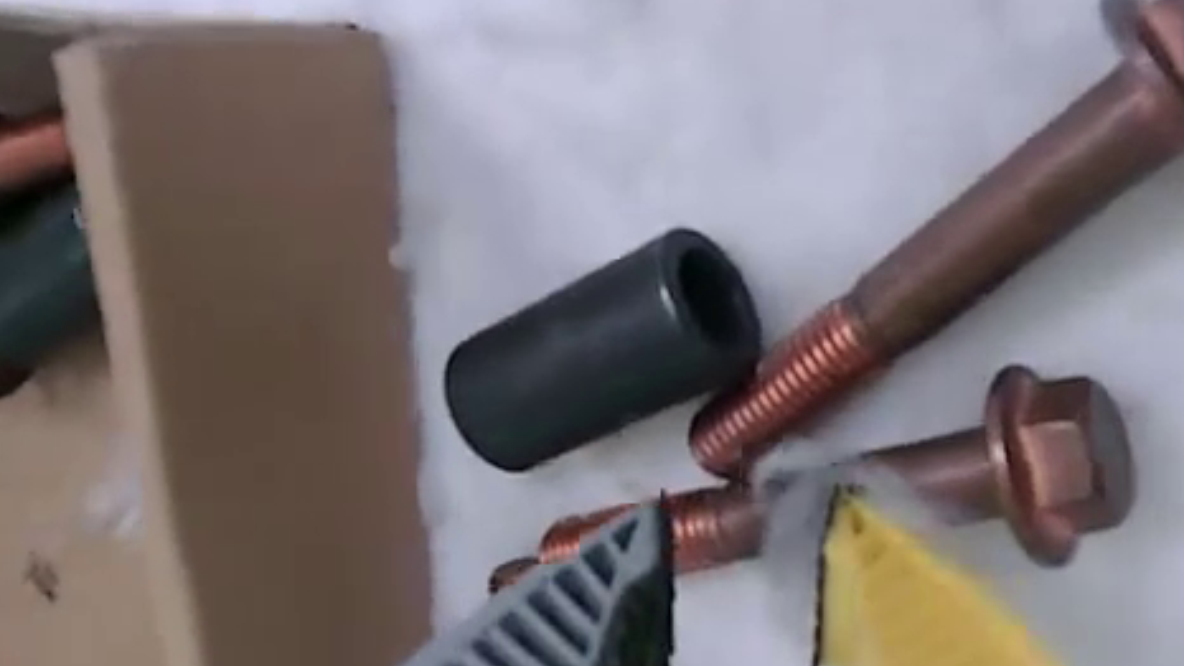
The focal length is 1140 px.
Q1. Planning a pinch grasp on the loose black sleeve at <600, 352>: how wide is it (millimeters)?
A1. 18 mm

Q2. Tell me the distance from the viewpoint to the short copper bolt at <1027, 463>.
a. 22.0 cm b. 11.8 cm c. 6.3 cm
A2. b

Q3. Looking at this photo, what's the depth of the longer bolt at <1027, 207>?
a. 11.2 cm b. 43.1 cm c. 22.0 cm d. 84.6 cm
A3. a

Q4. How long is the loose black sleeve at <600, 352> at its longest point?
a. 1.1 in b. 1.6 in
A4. b

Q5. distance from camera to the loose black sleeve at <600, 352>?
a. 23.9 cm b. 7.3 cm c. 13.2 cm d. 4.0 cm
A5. c

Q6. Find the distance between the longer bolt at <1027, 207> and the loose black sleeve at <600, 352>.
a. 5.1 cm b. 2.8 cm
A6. a

